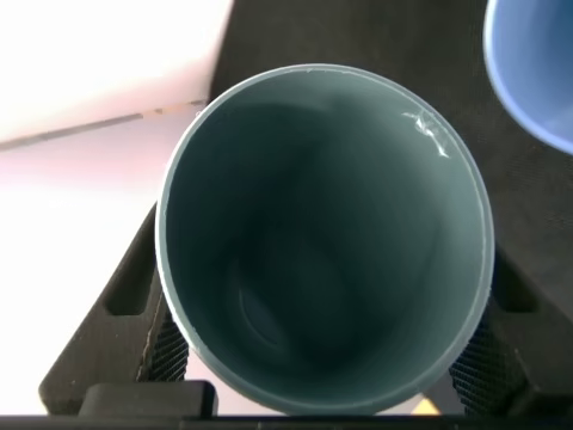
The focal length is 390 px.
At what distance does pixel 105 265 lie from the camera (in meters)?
0.343

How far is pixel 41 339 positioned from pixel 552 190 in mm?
379

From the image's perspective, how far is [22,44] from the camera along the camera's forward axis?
293 millimetres

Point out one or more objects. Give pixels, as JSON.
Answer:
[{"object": "teal tumbler", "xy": [326, 239]}]

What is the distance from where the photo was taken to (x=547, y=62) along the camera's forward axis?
0.484 ft

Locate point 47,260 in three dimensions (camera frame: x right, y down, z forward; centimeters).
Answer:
(-21.3, 4.1, 33.1)

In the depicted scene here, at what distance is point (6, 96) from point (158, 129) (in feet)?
0.468

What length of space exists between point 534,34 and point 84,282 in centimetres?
35.1

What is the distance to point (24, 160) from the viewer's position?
366mm

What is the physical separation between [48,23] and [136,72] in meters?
0.094

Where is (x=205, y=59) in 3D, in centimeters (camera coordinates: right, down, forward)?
(-8.6, -16.6, 40.6)

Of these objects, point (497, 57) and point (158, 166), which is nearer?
point (497, 57)

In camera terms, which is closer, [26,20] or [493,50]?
[493,50]

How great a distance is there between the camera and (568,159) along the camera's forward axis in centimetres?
20.8

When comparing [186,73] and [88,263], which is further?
[186,73]

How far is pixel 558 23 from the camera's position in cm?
15.6

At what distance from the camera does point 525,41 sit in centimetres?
13.8

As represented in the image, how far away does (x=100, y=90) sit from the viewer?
0.372 metres
